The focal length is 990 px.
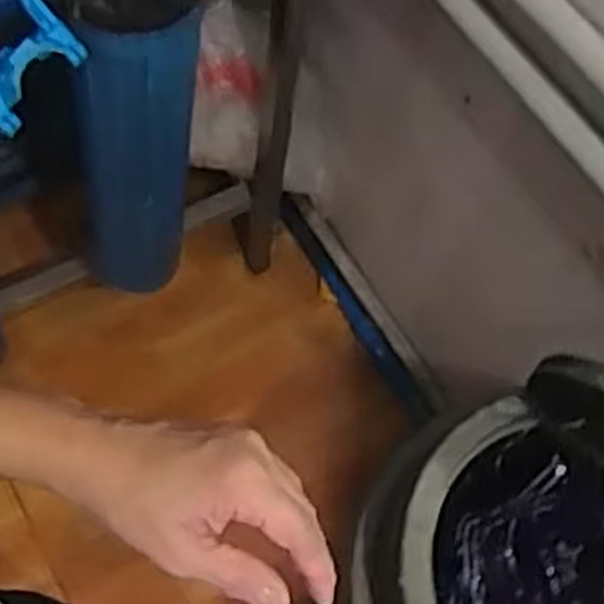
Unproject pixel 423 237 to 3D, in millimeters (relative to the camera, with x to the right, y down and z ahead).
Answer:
(163, -86, 1347)

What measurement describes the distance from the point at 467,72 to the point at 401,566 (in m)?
0.523

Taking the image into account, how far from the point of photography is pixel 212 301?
1593 millimetres

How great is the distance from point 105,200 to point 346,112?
40.1cm

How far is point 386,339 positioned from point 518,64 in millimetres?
652

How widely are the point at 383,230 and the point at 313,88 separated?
0.228 m

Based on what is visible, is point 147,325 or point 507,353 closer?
point 507,353

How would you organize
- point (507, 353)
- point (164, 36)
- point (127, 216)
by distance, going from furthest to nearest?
point (507, 353), point (127, 216), point (164, 36)

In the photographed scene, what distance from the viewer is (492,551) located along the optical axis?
2.877ft

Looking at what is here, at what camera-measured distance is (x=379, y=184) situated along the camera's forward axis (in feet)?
4.450

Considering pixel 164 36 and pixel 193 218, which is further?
pixel 193 218

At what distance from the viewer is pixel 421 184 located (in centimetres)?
128.5

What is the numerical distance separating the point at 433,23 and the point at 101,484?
74.6 cm

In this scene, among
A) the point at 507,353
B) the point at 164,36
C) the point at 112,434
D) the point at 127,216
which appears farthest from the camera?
the point at 507,353

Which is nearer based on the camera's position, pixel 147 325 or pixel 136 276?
pixel 136 276

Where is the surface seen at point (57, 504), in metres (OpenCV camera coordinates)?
(-0.343, 0.285, 1.367)

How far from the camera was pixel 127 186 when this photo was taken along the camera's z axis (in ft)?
3.278

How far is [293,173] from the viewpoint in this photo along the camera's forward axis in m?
1.432

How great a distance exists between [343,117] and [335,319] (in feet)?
1.214

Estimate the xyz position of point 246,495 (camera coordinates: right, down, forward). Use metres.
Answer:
(-0.024, 0.086, 0.436)

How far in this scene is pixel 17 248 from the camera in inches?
61.36

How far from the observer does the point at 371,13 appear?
44.31 inches

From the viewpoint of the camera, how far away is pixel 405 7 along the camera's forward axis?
1069 millimetres
